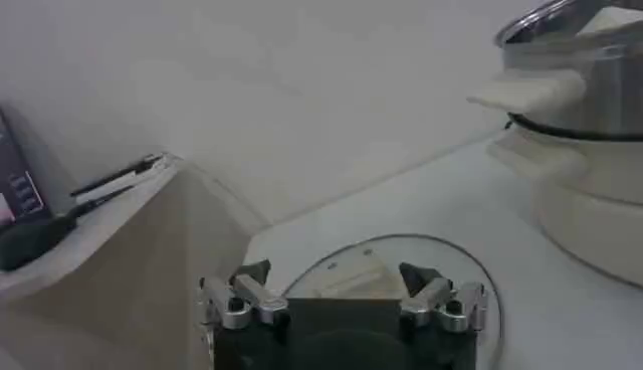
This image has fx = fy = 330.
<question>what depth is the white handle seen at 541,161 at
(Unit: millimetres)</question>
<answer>266 mm</answer>
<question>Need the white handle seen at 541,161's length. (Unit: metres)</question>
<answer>0.086 m</answer>
